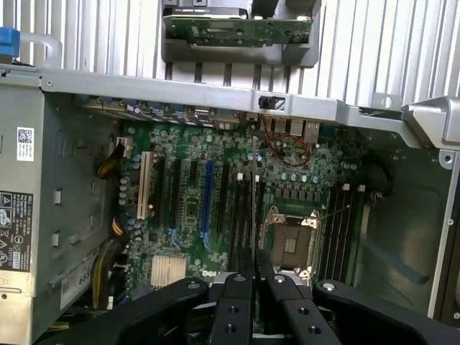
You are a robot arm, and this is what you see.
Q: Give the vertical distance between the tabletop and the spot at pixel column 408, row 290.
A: 11cm
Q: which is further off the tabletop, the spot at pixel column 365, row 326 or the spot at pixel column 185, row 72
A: the spot at pixel column 365, row 326
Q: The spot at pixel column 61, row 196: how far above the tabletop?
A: 12cm
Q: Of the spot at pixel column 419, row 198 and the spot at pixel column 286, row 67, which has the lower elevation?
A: the spot at pixel column 286, row 67
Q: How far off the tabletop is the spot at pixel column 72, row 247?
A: 9cm
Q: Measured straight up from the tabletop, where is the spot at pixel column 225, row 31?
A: 6cm
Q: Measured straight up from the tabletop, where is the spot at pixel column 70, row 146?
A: 11cm
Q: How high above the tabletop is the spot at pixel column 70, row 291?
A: 8cm
